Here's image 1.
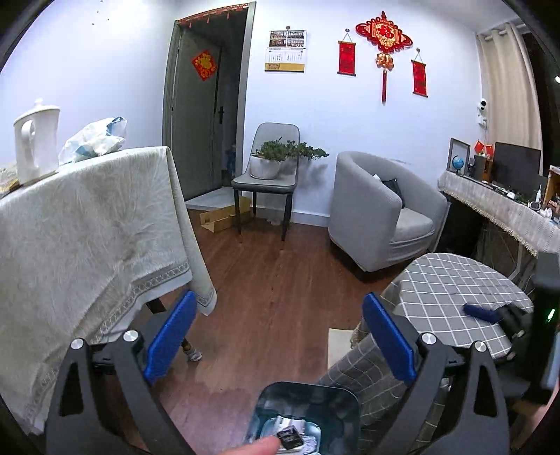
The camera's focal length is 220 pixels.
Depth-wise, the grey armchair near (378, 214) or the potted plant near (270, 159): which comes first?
the grey armchair
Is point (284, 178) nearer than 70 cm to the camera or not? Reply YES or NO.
NO
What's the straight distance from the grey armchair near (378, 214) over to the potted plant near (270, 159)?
73.5 cm
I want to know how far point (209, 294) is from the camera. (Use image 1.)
52.3 cm
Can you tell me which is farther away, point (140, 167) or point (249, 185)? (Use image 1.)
point (249, 185)
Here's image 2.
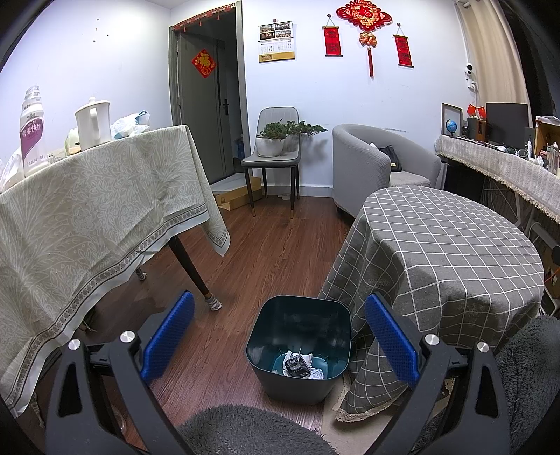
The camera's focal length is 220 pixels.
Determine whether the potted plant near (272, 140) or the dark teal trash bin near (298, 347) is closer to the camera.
the dark teal trash bin
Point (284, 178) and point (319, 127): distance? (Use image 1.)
51.8 cm
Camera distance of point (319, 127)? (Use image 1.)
150.8 cm
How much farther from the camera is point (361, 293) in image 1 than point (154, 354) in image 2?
101.1 cm
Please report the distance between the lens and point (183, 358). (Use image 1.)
66.0 cm
